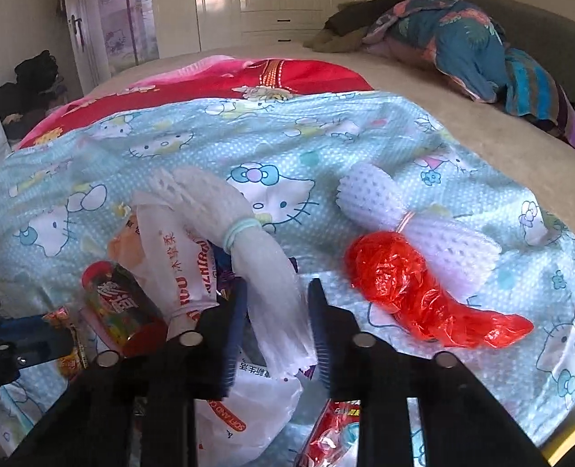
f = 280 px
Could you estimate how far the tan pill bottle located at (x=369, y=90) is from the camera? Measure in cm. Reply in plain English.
I can't answer that: there isn't a tan pill bottle in the photo.
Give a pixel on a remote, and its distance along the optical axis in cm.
This image doesn't seem to have a remote in it.
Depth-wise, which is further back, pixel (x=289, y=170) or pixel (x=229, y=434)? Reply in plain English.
Between pixel (x=289, y=170) and pixel (x=229, y=434), the one lying at greater depth is pixel (x=289, y=170).
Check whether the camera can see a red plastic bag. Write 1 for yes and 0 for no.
1
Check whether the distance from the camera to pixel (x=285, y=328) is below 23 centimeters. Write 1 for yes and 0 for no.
1
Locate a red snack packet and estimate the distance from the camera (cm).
(x=325, y=441), 10.5 centimeters
